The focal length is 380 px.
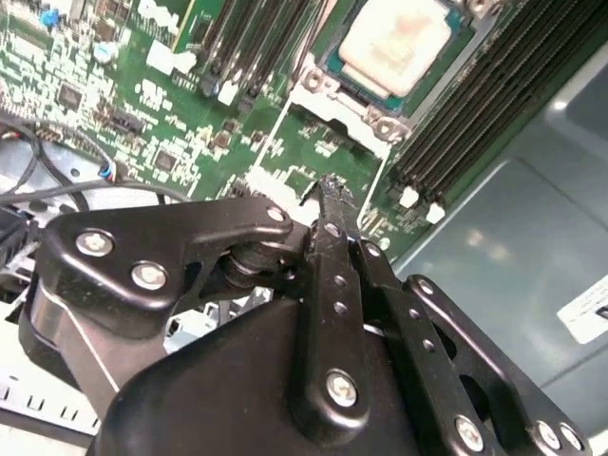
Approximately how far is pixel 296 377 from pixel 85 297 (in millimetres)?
39

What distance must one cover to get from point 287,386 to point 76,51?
8.09 inches

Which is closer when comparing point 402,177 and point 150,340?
point 150,340

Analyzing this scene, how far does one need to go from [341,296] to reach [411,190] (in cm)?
14.6

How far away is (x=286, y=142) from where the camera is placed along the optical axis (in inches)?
8.53

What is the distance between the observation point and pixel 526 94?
0.648 feet

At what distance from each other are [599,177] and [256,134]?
165mm

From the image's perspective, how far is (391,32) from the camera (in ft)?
0.58

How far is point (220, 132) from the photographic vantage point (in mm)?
212

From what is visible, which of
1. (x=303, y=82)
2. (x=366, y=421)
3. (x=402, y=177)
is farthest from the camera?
(x=402, y=177)

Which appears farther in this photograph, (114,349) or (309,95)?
(309,95)

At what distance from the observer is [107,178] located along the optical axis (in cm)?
20.9

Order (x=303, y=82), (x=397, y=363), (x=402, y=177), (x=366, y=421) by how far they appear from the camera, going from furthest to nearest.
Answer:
1. (x=402, y=177)
2. (x=303, y=82)
3. (x=397, y=363)
4. (x=366, y=421)

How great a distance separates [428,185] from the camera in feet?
0.74

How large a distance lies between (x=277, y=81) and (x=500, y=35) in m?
0.11

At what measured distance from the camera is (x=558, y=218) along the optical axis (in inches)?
6.57

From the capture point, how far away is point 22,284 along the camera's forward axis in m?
0.21

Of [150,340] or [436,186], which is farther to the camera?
[436,186]

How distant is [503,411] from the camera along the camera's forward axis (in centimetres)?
8.8

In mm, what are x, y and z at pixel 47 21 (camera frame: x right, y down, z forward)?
(-121, -97, 176)

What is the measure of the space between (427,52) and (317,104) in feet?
0.19

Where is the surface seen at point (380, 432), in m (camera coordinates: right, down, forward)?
(0.014, 0.036, 0.066)

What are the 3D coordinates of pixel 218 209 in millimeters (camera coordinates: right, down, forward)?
(-22, -5, 102)
